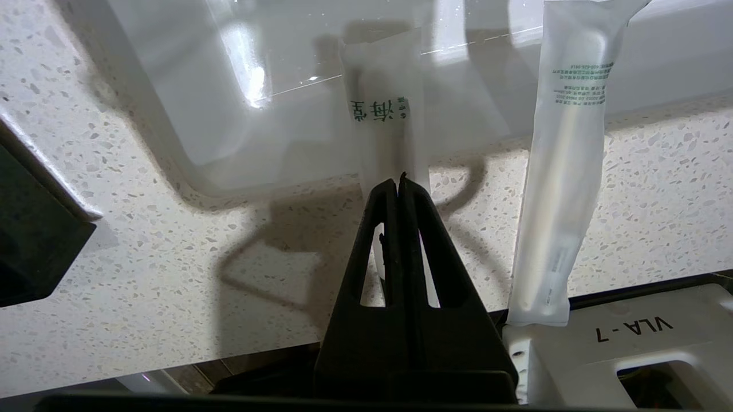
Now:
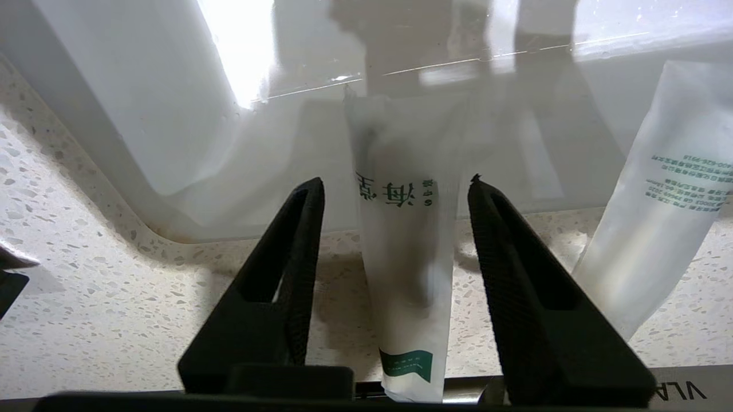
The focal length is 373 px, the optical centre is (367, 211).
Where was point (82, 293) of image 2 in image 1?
[132, 246]
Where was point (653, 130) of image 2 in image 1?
[549, 52]
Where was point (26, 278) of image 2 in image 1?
[94, 225]
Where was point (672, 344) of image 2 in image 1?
[621, 259]
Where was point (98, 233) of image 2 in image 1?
[154, 180]
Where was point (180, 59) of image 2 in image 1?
[204, 61]
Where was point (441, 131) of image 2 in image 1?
[407, 62]
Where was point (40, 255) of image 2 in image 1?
[104, 207]
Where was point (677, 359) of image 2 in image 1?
[631, 277]
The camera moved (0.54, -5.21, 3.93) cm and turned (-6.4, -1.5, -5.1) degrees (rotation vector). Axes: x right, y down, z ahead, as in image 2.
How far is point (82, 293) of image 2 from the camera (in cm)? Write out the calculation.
Same point in image 1: (132, 246)
Lens distortion: small
Without the rotation = (132, 246) rotated by (6.4, 1.5, 5.1) degrees = (145, 184)
Disparity in y = 184 - 293 = -109 px
Pixels from centre = 184 - 211 = -27 px
Depth = (focal length * move down - pixels from centre * move ahead) / disparity = (373 * (-5.21) - (-27) * 3.93) / (-109) = (-1943.33 - (-106.11)) / (-109) = -1837.22 / (-109) = 16.9 cm
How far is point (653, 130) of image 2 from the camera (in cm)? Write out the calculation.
Same point in image 1: (549, 52)
Lens distortion: small
Without the rotation = (549, 52) rotated by (6.4, 1.5, 5.1) degrees = (588, 16)
Disparity in y = 16 - 130 = -114 px
Pixels from centre = 16 - 211 = -195 px
Depth = (focal length * move down - pixels from centre * move ahead) / disparity = (373 * (-5.21) - (-195) * 3.93) / (-114) = (-1943.33 - (-766.35)) / (-114) = -1176.98 / (-114) = 10.3 cm
